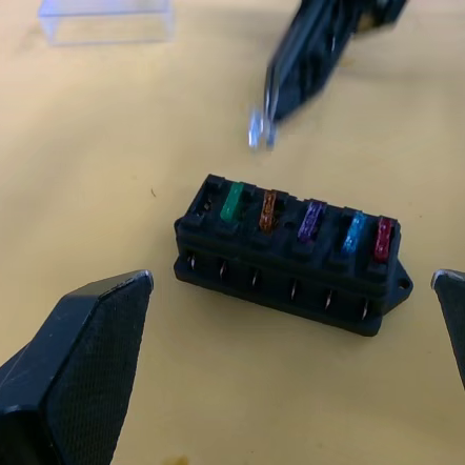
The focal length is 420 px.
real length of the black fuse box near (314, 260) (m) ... 0.102
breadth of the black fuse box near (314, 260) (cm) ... 4.7
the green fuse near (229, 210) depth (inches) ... 6.7
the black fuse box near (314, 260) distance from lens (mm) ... 162
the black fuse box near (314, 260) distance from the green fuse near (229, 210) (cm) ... 4.0
